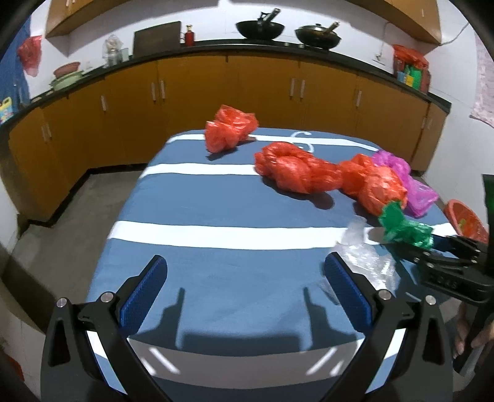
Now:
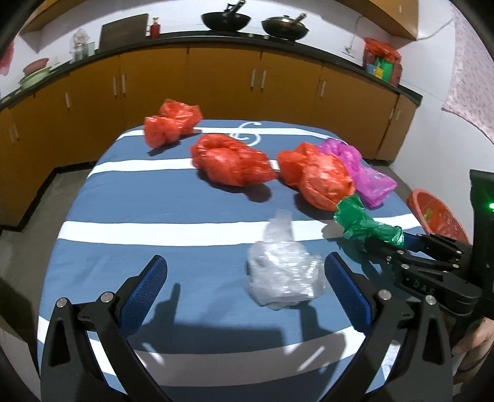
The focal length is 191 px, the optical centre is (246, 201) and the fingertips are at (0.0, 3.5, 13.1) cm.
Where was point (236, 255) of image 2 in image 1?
[310, 258]
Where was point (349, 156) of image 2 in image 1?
[400, 168]
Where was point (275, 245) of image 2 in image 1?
[353, 247]
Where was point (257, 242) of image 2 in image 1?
[337, 245]
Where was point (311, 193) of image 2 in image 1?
[373, 201]
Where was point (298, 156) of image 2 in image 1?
[357, 167]
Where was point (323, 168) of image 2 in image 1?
[383, 178]
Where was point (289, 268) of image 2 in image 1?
[366, 267]
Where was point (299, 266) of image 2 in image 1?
[374, 265]
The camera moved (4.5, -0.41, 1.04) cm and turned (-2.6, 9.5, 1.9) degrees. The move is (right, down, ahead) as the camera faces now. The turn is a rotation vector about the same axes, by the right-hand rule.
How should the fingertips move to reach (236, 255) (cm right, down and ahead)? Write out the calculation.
In image 1: (310, 258)
Lens distortion: too large to triangulate
Estimated depth ≈ 17.5 cm
Right of the camera ≈ -1.0 cm
Down from the camera ≈ 5.1 cm
From the fingertips = (right, down, depth) − fingertips = (-1.0, 5.1, 17.5) − (0.0, 3.5, 13.1) = (-1.0, 1.6, 4.4) cm
Between the fingers? no
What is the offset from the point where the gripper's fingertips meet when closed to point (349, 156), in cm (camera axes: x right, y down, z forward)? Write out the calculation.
In image 1: (400, 168)
Lens distortion: too large to triangulate
Estimated depth ≈ 24.1 cm
Right of the camera ≈ 14.8 cm
Down from the camera ≈ -6.4 cm
From the fingertips = (right, down, depth) − fingertips = (14.8, -6.4, 24.1) − (0.0, 3.5, 13.1) = (14.8, -9.9, 11.0) cm
Between the fingers? no
